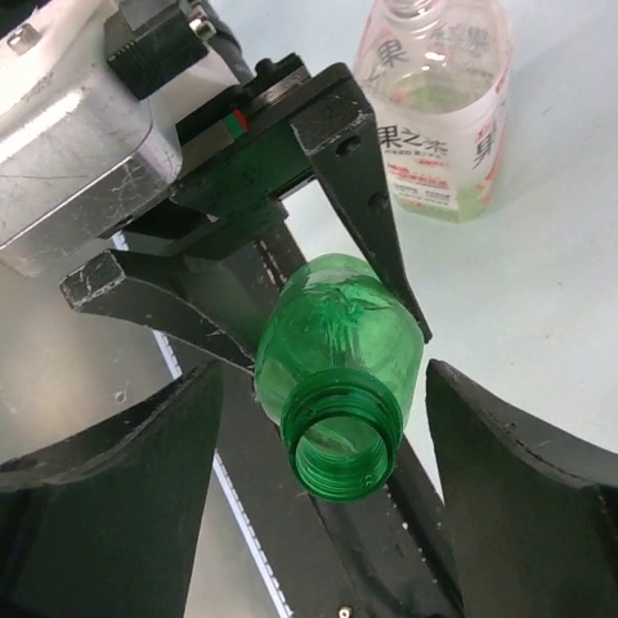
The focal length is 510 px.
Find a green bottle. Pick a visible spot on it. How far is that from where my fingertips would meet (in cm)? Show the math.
Where the fingertips would meet: at (322, 369), depth ≈ 14.9 cm
Green bottle: at (341, 346), depth ≈ 15.0 cm
Forward = object depth − fingertip depth = 15.0 − 14.9 = 0.1 cm
Right of the fingertips ≈ 0.6 cm
Down from the fingertips ≈ -0.7 cm
Total distance = √(forward² + right² + down²) = √(0.1² + 0.6² + (-0.7)²) = 0.9 cm
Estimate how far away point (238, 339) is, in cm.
19.9
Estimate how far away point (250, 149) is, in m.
0.15
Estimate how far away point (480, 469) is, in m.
0.10
